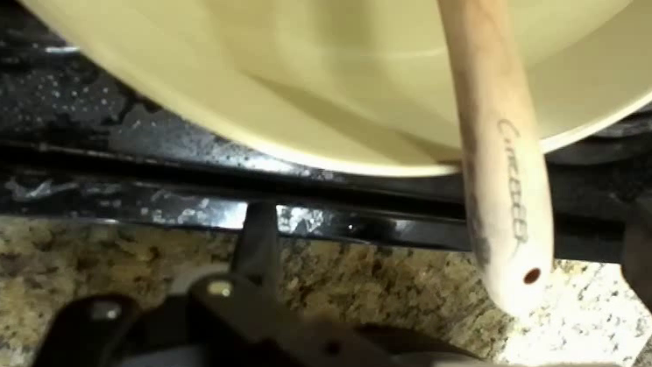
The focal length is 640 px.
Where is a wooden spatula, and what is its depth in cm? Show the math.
Pixel: (477, 38)
Endpoints: (453, 81), (522, 67)
Size in pixels = sqrt((522 - 453)^2 + (81 - 67)^2) = 70 px
Real size: about 1.7 cm
Distance from the camera = focal length * real size / size in pixels = 640 * 1.7 / 70 = 15.5 cm
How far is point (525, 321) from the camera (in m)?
0.450
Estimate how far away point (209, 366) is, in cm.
11.6
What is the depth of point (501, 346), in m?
0.454
